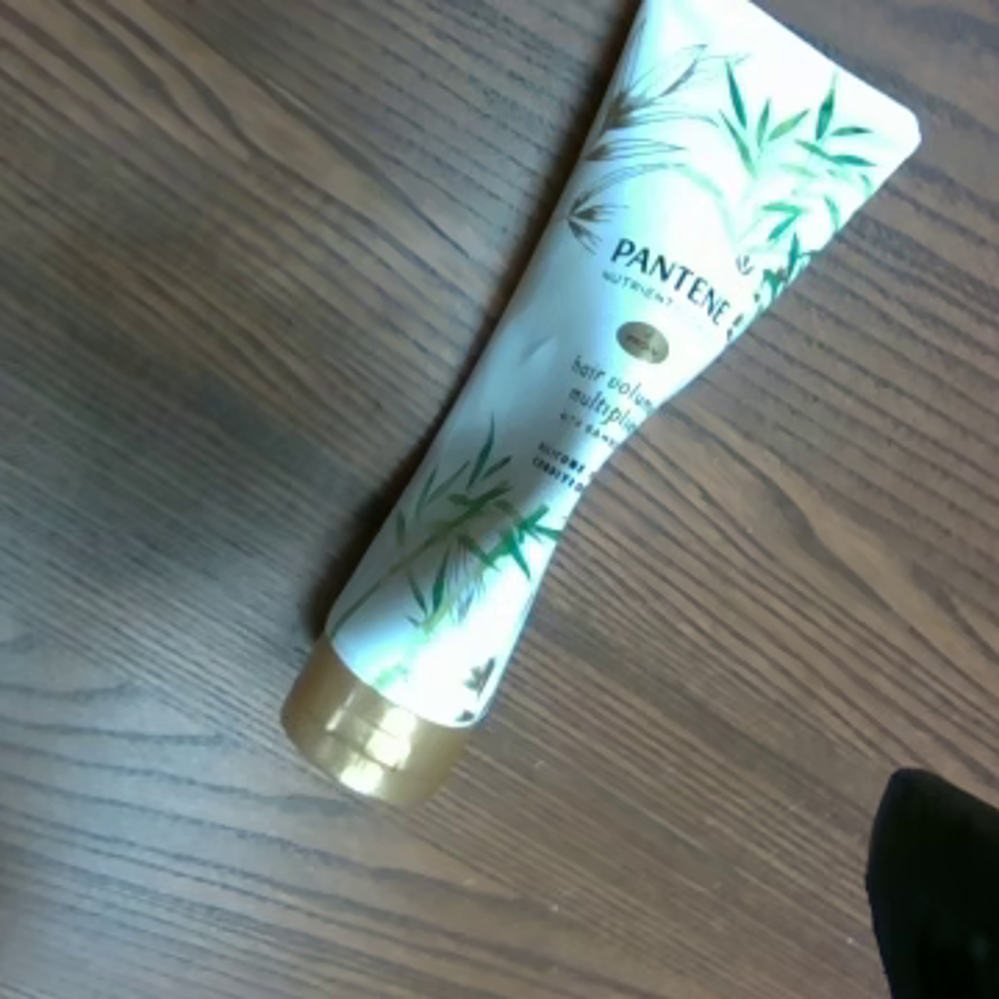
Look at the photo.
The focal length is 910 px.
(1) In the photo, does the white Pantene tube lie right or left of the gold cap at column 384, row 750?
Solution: Right.
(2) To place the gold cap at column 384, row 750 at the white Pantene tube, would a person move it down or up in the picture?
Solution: Up.
